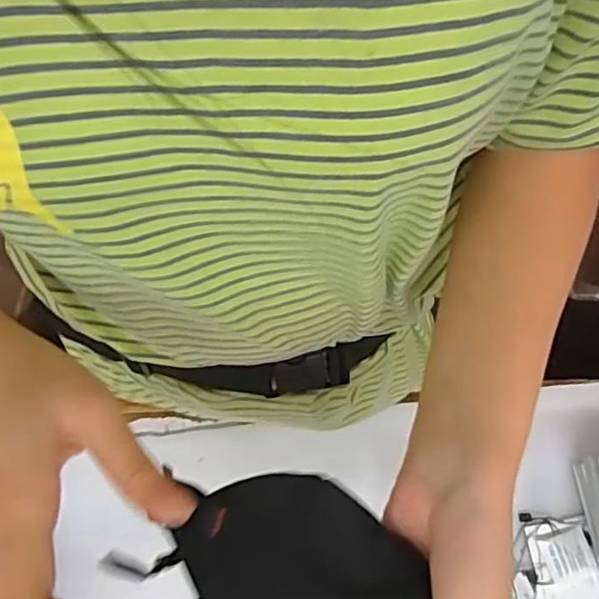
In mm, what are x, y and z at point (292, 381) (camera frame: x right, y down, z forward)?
(-5, 55, 401)

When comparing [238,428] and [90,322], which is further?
[238,428]

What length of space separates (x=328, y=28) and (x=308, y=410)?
271 millimetres

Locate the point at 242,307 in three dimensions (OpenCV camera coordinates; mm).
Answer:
(-30, 5, 321)

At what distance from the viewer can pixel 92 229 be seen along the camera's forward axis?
0.260 m

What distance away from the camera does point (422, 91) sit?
21.5 centimetres

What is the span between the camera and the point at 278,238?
278 mm

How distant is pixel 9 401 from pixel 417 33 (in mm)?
196

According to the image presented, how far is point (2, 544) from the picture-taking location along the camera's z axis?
208 mm

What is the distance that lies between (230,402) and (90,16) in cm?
26.1

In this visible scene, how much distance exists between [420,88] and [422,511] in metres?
0.184

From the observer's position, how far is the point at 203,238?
0.906 ft

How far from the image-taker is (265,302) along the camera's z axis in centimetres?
32.1

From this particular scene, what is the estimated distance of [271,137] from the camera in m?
0.229

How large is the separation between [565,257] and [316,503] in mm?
183

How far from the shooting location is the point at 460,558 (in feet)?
0.861

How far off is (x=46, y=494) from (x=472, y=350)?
0.206m

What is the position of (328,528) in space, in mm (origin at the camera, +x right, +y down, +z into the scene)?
(13, 103, 270)

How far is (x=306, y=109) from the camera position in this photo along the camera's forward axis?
0.219 metres
